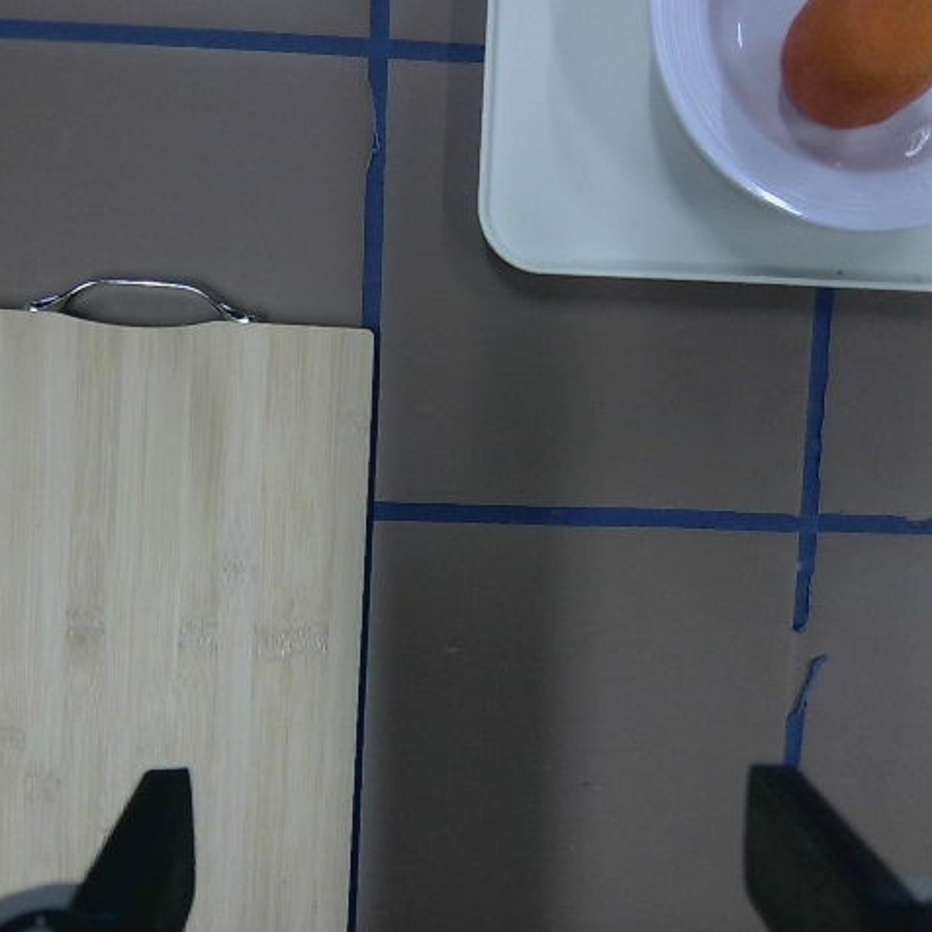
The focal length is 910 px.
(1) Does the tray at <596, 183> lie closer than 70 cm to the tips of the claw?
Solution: Yes
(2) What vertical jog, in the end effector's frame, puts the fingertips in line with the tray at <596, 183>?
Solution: Up 16.8 cm
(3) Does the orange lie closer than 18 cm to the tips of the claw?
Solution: No
